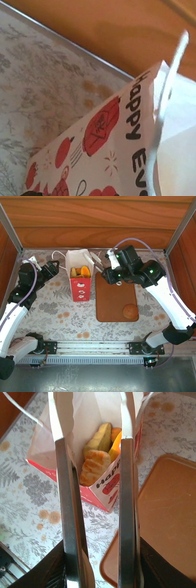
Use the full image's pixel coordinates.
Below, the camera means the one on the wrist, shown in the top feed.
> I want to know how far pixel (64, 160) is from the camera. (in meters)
about 0.308 metres
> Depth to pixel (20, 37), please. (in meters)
about 0.527 metres
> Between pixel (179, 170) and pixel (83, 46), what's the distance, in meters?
about 0.386 metres
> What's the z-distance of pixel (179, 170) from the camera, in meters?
about 0.324 metres
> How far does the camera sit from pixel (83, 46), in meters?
about 0.632 metres
